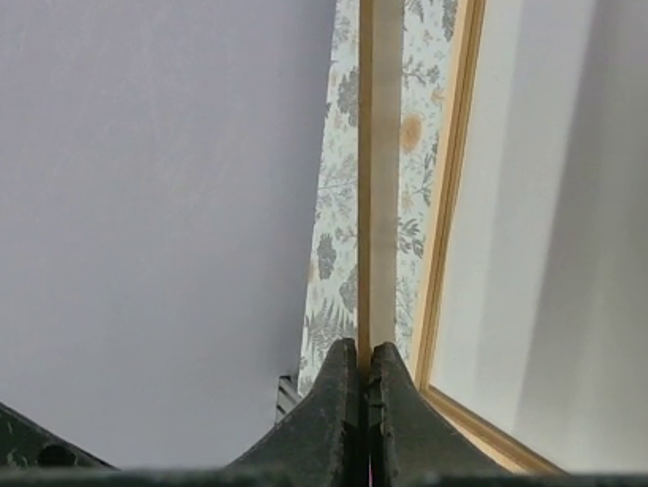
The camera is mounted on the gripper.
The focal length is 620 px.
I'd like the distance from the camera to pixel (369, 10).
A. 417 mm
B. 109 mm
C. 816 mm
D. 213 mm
B. 109 mm
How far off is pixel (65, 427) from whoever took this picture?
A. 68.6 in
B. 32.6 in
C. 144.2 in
B. 32.6 in
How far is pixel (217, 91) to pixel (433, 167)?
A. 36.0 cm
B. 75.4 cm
A. 36.0 cm
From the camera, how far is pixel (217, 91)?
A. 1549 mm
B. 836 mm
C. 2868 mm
B. 836 mm
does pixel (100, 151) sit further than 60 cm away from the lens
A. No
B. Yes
B. Yes
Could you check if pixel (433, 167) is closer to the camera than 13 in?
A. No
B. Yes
A. No
